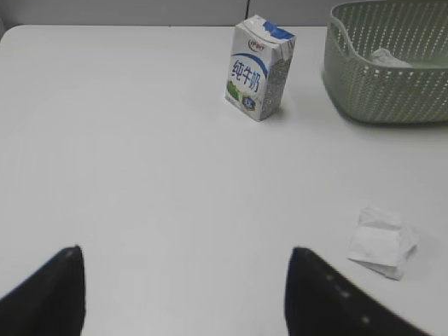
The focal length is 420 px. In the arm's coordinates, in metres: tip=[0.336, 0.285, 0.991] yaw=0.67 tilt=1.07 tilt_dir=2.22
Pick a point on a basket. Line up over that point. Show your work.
Basket: pixel (369, 92)
Spot straight below the gripper: below the picture
Gap right in the picture ≈ 0.217 m
Gap up in the picture ≈ 0.322 m
Picture right, in the arm's axes = (cos(yaw), sin(yaw)) = (cos(0.67), sin(0.67)) = (0.784, 0.621)
Picture up, in the arm's axes = (-sin(yaw), cos(yaw)) = (-0.621, 0.784)
Move = gap right × picture right + gap up × picture up = 0.217 × (0.784, 0.621) + 0.322 × (-0.621, 0.784) = (-0.030, 0.387) m
New position = tip + move = (0.336, 0.285) + (-0.030, 0.387) = (0.306, 0.672) m
Distance to move = √((-0.030)² + 0.387²) = 0.388 m
Lined up to begin with (within 0.02 m)? 0.388 ≥ 0.02, so no
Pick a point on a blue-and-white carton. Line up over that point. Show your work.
Blue-and-white carton: pixel (263, 47)
Spot straight below the gripper: below the picture
Gap right in the picture ≈ 0.094 m
Gap up in the picture ≈ 0.349 m
Picture right, in the arm's axes = (cos(yaw), sin(yaw)) = (cos(0.67), sin(0.67)) = (0.784, 0.621)
Picture up, in the arm's axes = (-sin(yaw), cos(yaw)) = (-0.621, 0.784)
Move = gap right × picture right + gap up × picture up = 0.094 × (0.784, 0.621) + 0.349 × (-0.621, 0.784) = (-0.143, 0.332) m
New position = tip + move = (0.336, 0.285) + (-0.143, 0.332) = (0.193, 0.617) m
Distance to move = √((-0.143)² + 0.332²) = 0.361 m
Lined up to begin with (within 0.02 m)? 0.361 ≥ 0.02, so no
